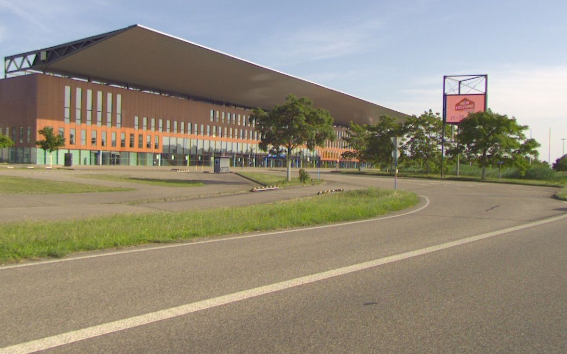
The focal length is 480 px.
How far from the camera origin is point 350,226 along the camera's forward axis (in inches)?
525

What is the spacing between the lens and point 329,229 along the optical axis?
1258 cm

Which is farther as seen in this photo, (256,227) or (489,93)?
(489,93)

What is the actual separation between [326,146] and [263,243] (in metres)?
42.3

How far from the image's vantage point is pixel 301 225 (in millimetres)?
13547

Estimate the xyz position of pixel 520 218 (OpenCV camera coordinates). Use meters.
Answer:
(7.45, 1.27, 16.41)

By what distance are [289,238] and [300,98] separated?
39.5 meters

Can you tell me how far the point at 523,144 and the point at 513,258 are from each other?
2533 inches

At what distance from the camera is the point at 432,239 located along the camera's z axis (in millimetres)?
11057

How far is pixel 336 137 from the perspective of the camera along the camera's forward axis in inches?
1947

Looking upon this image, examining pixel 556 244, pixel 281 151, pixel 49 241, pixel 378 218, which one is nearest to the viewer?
pixel 49 241

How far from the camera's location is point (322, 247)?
9629 mm

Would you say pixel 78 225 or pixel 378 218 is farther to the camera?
pixel 378 218

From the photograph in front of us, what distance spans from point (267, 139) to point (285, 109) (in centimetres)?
370

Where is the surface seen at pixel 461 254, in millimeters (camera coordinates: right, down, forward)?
(3170, 1344, 9219)

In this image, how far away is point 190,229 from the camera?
11450 mm

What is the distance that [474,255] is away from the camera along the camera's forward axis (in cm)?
905

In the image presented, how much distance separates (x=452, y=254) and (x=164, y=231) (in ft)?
19.6

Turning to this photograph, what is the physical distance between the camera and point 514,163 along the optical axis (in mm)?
71353

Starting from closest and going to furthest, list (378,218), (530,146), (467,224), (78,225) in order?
(78,225), (467,224), (378,218), (530,146)

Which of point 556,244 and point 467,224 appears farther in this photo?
point 467,224

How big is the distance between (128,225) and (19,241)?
165 inches

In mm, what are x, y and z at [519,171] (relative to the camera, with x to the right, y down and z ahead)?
(34061, -884, 75201)
